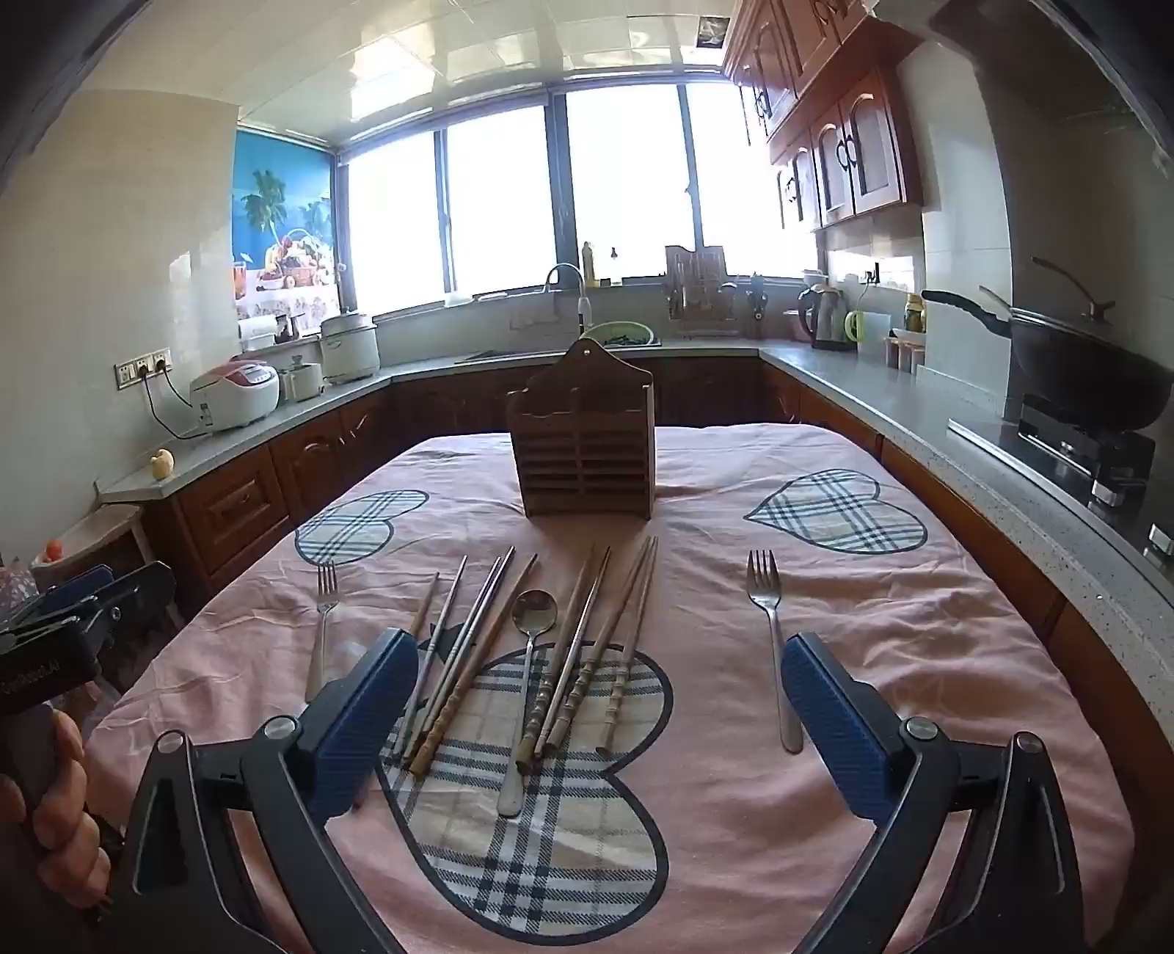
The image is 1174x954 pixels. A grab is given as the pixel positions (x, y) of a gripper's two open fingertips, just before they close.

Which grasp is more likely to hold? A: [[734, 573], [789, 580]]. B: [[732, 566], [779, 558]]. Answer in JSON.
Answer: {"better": "B", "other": "slips"}

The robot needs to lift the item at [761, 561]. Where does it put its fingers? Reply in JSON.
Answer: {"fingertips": [[736, 564], [789, 570]]}

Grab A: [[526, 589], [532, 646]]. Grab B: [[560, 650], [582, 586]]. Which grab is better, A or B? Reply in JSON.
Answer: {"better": "A", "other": "misses"}

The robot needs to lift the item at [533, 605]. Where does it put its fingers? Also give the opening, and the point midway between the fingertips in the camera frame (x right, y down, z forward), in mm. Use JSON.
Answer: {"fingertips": [[500, 621], [571, 608]], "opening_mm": 56, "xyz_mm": [-46, 85, 337]}

